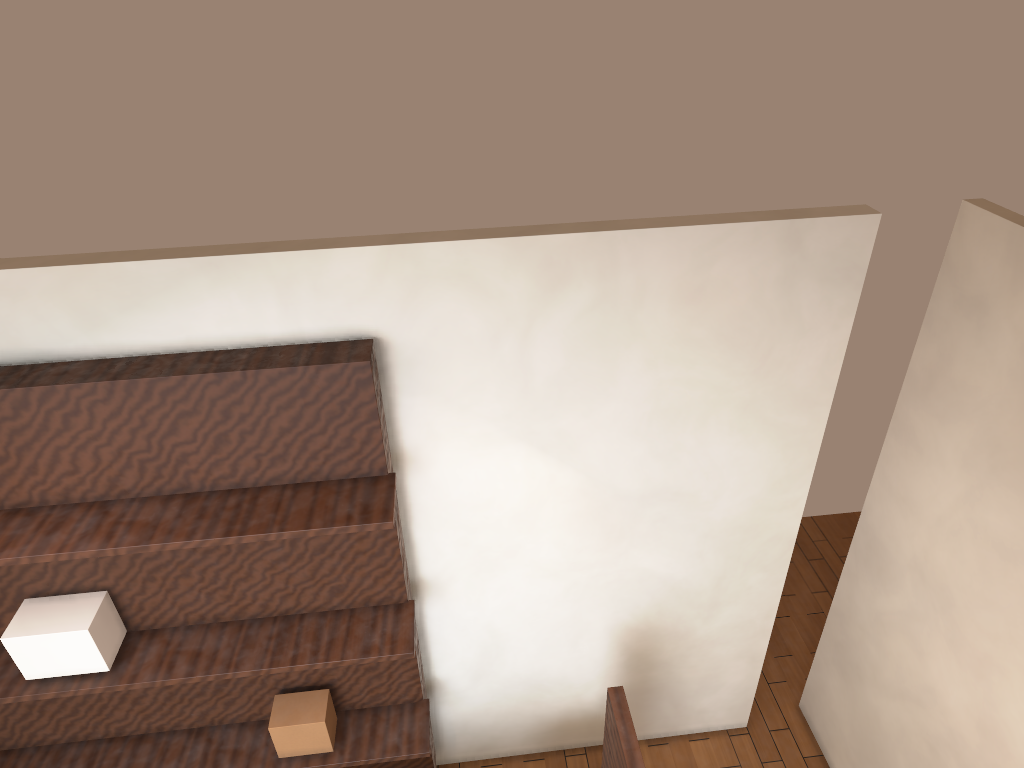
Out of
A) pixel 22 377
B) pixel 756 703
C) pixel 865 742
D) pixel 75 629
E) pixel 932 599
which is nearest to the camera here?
pixel 22 377

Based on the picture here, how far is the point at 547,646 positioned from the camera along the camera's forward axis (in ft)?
8.459

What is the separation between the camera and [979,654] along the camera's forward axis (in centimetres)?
195.3

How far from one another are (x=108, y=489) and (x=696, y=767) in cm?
249.6

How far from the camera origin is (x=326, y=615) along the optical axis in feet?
7.051

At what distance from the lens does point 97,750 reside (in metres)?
2.337

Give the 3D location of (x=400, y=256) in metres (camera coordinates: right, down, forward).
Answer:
(-0.278, -0.318, 1.717)

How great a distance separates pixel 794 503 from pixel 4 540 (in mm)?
2306

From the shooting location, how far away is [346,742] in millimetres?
2338

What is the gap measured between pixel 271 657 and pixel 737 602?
1639mm

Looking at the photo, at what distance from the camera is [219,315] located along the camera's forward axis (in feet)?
5.729

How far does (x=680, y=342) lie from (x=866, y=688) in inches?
63.39

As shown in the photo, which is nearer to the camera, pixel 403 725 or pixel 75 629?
pixel 75 629

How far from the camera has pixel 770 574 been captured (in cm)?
250.3

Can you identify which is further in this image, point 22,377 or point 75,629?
point 75,629

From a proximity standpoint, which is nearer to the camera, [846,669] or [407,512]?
[407,512]

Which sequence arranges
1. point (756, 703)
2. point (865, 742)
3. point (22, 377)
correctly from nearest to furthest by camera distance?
point (22, 377)
point (865, 742)
point (756, 703)

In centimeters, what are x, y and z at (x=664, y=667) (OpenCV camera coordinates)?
(60.4, 112.2, 272.6)

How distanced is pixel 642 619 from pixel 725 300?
4.250 ft

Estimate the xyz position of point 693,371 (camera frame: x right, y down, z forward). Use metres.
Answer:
(0.526, -0.036, 1.996)

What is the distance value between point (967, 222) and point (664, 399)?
0.937m

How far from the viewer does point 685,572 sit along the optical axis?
2447 millimetres

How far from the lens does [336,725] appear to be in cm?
239.1
